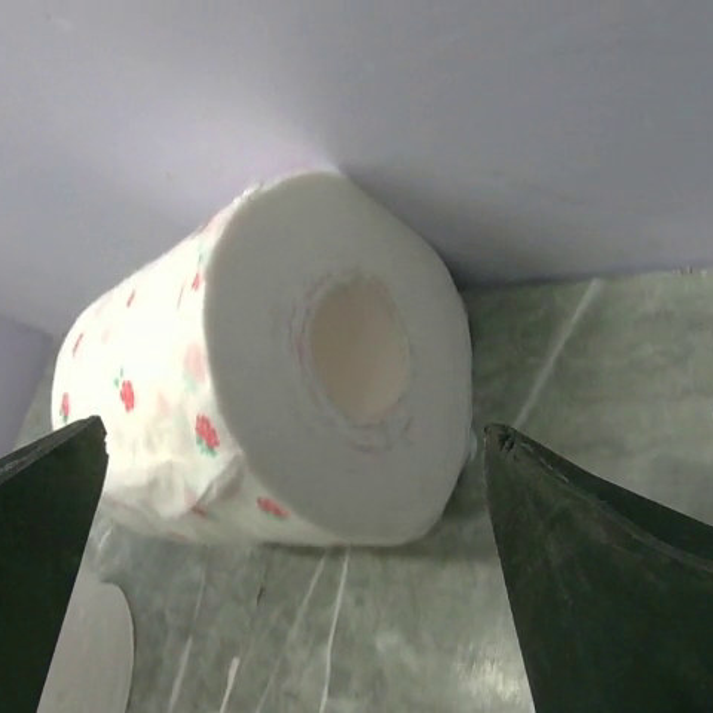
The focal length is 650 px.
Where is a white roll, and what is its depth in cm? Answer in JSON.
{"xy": [265, 363], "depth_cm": 16.8}
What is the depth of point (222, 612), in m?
0.287
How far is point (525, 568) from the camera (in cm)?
11.8
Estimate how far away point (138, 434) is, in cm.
18.9
